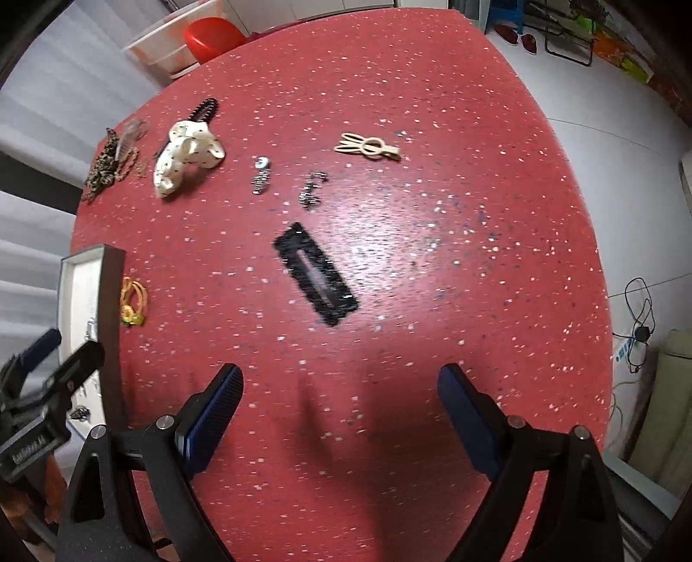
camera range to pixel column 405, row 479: 164 millimeters
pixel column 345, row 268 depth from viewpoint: 189 millimeters
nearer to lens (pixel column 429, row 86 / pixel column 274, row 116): pixel column 429, row 86
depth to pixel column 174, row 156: 186 millimeters
